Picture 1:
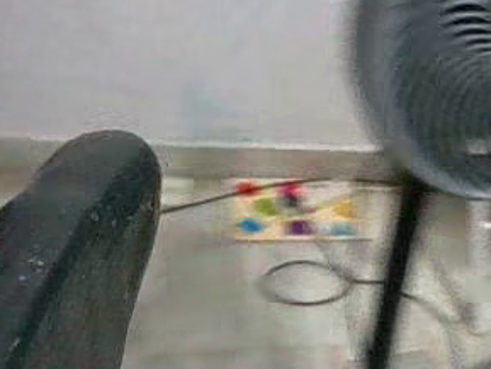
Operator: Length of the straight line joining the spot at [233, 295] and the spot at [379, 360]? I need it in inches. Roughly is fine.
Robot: 16 inches
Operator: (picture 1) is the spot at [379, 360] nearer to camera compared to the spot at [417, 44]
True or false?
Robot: false
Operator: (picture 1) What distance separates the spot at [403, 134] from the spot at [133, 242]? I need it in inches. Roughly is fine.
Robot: 18 inches
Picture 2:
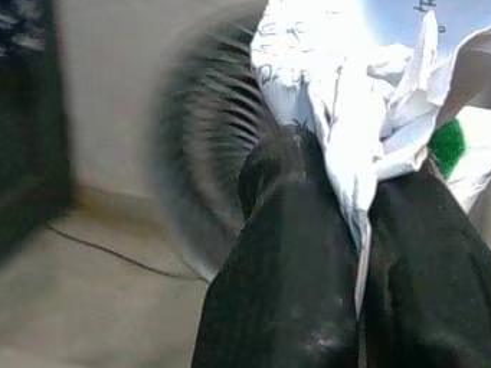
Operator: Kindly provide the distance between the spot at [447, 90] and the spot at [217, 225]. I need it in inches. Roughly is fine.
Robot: 17 inches
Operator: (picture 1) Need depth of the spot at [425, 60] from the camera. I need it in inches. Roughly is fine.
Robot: 20 inches
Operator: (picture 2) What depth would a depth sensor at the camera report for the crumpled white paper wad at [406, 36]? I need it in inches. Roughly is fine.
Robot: 4 inches
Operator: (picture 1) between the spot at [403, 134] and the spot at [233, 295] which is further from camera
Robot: the spot at [233, 295]
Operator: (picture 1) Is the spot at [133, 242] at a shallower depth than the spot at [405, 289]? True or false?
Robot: true
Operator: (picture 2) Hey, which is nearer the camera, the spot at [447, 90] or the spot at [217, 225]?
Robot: the spot at [447, 90]
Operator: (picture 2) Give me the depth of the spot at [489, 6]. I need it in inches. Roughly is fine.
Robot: 4 inches
